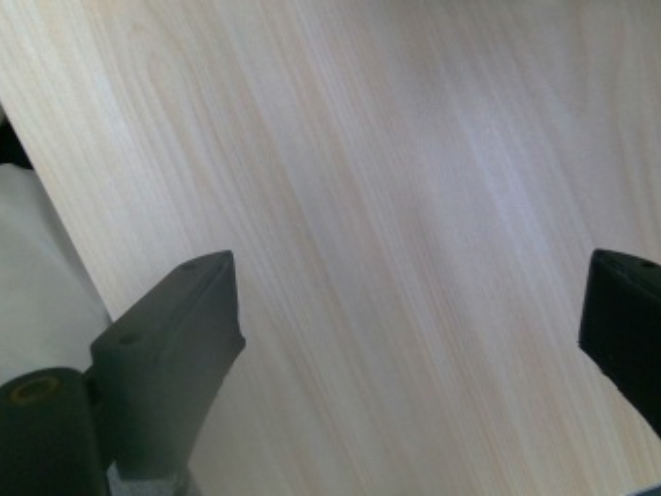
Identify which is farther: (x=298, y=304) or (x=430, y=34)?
(x=298, y=304)

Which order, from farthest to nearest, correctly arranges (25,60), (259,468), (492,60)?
(259,468), (25,60), (492,60)

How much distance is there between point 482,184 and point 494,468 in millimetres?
145

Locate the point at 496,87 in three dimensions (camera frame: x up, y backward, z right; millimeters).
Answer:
(70, -190, 73)

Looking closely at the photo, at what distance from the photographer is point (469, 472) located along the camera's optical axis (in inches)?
8.89

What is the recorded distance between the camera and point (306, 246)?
0.699 ft

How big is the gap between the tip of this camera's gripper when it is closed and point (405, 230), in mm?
98

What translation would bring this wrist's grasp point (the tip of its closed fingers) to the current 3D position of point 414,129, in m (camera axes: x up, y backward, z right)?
(0.059, -0.086, 0.019)

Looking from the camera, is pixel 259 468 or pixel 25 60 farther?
pixel 259 468

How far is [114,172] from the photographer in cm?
21.6

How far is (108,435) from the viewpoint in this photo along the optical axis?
0.067 m

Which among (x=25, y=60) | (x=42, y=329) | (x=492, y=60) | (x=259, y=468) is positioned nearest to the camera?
(x=492, y=60)

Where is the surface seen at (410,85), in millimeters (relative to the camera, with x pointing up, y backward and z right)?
(71, -194, 35)

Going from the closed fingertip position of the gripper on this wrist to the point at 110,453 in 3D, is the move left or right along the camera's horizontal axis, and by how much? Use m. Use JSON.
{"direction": "left", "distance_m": 0.050}

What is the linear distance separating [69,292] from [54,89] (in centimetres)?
14.6

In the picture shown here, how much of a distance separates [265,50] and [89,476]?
0.185 m

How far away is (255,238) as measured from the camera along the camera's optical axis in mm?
215

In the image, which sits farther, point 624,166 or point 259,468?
point 259,468

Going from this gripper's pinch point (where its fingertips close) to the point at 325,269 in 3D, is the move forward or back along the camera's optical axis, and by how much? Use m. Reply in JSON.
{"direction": "forward", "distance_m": 0.103}

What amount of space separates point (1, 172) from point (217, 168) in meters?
0.250

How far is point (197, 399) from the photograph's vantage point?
7.9cm

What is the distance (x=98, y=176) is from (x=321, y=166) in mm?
104

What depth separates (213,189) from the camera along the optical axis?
21.3 centimetres

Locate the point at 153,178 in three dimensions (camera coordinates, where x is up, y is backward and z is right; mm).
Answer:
(32, -215, -81)

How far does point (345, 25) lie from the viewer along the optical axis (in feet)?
0.632

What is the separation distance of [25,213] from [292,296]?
0.227 meters

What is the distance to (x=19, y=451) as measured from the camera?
5.4cm
